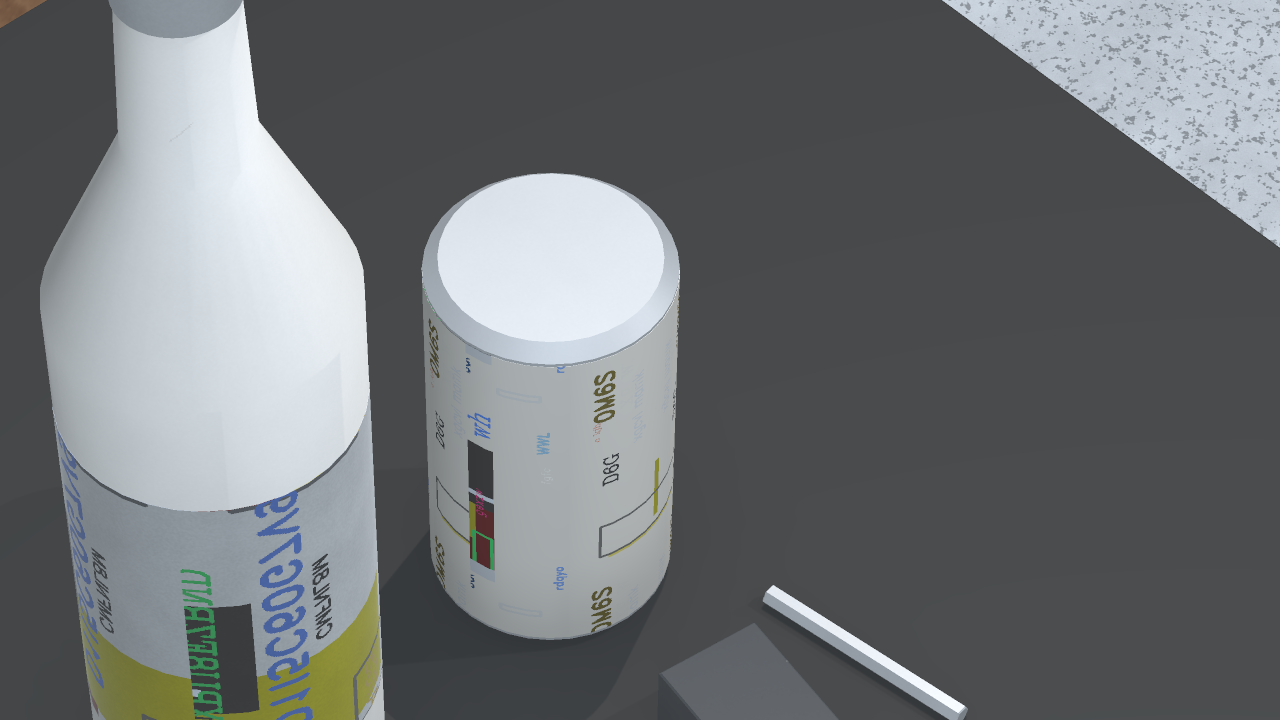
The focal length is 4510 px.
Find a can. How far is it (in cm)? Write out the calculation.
Position in the image: (550, 403)
Endpoints: (426, 406), (675, 406)
Apparent size = 675 - 426 = 249 px
Physical size ≈ 6.5 cm
Depth = focal length * physical size / apparent size = 4510 * 6.5 / 249 = 117.7 cm
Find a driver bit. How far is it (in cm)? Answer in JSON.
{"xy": [864, 654], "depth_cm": 121.6}
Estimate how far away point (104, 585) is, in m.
1.099
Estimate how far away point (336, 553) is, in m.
1.095
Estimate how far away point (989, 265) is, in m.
1.317
